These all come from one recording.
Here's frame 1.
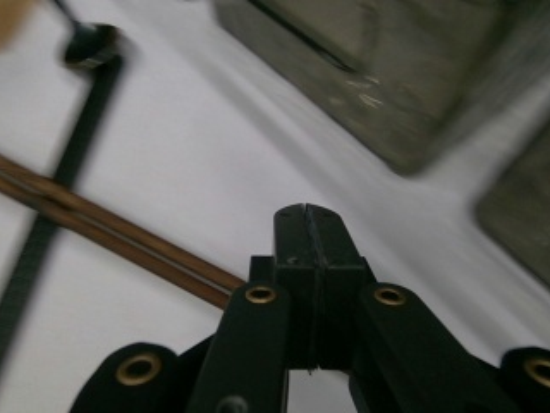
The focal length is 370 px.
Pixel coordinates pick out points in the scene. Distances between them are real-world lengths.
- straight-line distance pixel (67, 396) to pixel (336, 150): 5 inches
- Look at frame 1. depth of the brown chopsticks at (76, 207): 6 inches
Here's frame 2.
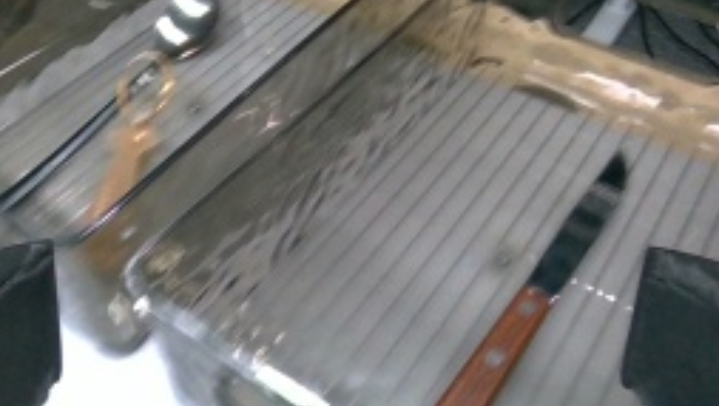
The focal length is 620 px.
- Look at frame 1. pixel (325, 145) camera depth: 6 inches
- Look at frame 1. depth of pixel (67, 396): 5 inches
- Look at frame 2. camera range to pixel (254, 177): 8 inches
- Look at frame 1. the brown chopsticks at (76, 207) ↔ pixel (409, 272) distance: 5 inches
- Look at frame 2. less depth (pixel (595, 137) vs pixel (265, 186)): pixel (265, 186)
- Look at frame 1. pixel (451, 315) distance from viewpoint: 5 inches
